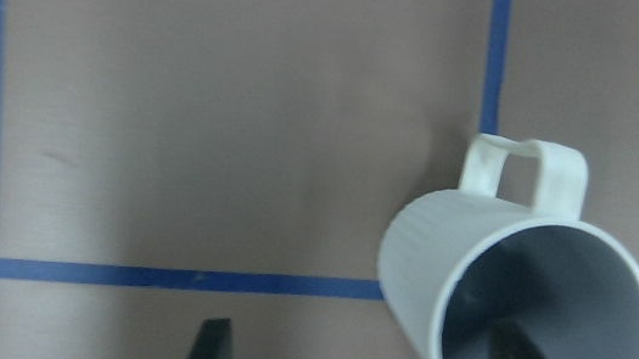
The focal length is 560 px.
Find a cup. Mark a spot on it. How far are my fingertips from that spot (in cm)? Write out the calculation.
Where the fingertips would meet: at (357, 345), depth ≈ 16.0 cm
Cup: at (469, 257), depth ≈ 21.6 cm
Ahead = object depth - fingertip depth = 21.6 - 16.0 = 5.6 cm
Right of the fingertips ≈ 4.7 cm
Down from the fingertips ≈ -1.4 cm
Straight-line distance = √(ahead² + right² + down²) = √(5.6² + 4.7² + (-1.4)²) = 7.4 cm
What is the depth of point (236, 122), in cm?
29.4
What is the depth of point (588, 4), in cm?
30.6
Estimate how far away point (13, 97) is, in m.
0.283
